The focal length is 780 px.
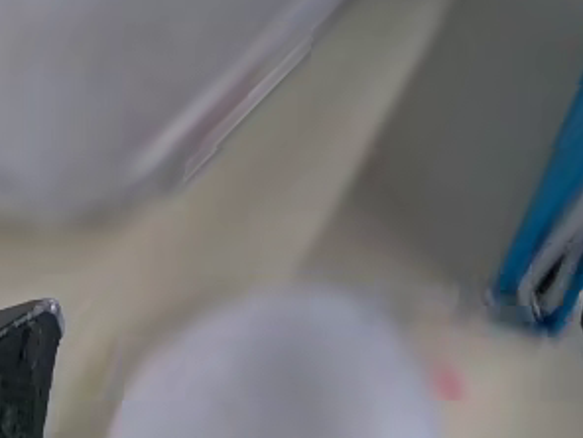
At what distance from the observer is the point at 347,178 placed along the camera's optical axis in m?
0.252

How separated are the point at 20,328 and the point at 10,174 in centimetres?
17.0

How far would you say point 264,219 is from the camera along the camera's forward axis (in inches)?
9.48

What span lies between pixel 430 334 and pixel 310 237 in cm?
4.6

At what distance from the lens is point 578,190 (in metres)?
0.181

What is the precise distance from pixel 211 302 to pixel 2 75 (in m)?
0.123

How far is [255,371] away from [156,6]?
159mm

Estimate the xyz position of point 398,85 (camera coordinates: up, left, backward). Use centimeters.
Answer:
(4.6, -3.7, -27.6)

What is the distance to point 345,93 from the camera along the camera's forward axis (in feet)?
0.898

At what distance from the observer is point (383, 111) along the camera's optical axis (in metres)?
0.269

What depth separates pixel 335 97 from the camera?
0.272 metres

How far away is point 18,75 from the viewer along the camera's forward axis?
276 millimetres

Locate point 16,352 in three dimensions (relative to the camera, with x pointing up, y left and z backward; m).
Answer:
(-0.015, 0.032, -0.088)

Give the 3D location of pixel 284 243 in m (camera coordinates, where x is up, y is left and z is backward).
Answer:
(-0.008, 0.002, -0.235)

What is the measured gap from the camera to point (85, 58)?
0.927 feet

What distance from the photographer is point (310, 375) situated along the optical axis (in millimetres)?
209
